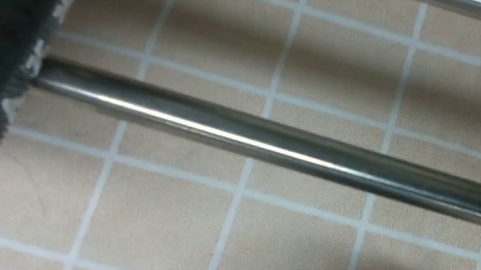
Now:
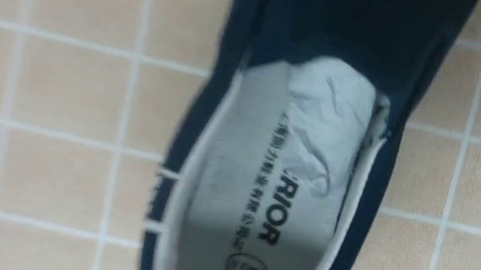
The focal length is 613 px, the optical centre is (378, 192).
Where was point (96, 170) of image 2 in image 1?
out of view
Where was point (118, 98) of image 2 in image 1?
out of view
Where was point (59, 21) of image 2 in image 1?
out of view
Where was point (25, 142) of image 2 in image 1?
out of view
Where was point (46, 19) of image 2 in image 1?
out of view
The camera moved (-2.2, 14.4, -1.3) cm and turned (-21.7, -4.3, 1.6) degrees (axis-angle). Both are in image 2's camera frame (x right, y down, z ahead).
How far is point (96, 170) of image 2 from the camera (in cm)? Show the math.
In image 1: out of view, so can't triangulate
Depth by eye ≈ 24.7 cm
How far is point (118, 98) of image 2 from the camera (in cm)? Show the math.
In image 1: out of view, so can't triangulate
Depth by eye ≈ 24.4 cm
